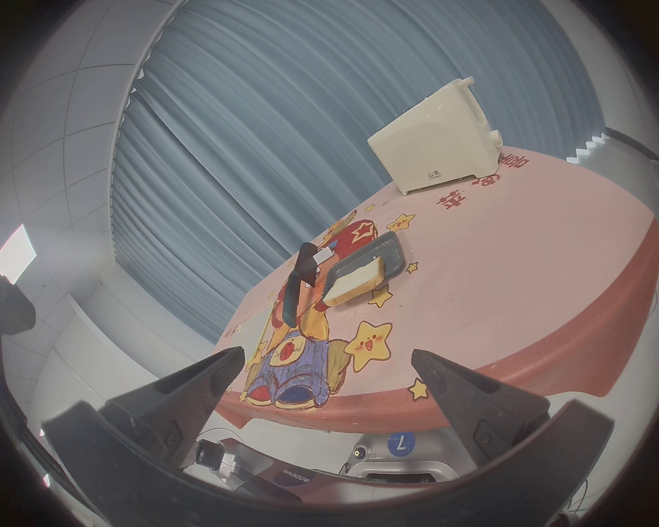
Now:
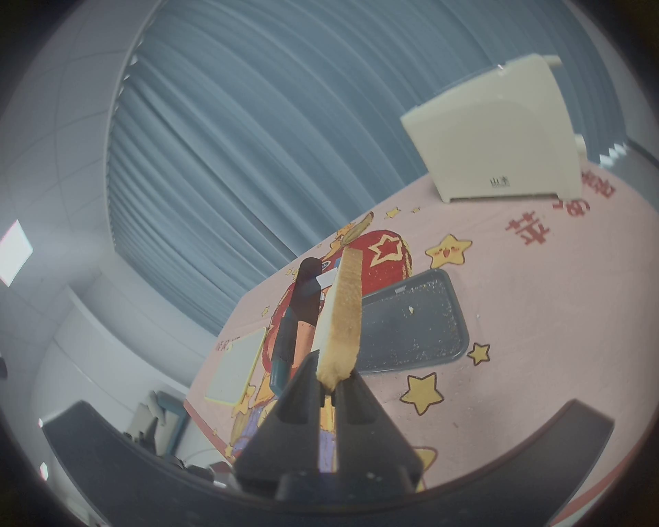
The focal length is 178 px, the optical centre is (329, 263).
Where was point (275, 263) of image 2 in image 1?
[273, 264]
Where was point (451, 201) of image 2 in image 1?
[407, 193]
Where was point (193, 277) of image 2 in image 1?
[194, 284]
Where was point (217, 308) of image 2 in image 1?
[215, 314]
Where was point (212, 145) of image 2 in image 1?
[216, 158]
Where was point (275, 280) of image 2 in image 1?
[277, 272]
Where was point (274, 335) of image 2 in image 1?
[280, 305]
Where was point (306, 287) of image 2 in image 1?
[305, 264]
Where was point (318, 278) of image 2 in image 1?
[315, 256]
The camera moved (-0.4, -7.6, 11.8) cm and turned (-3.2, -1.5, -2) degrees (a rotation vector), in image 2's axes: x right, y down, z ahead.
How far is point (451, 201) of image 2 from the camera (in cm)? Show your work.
Match in image 1: (407, 193)
Lens distortion: too large to triangulate
Depth: about 26.1 cm
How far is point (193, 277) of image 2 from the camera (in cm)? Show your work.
Match in image 1: (194, 284)
Lens distortion: too large to triangulate
Depth: about 180.6 cm
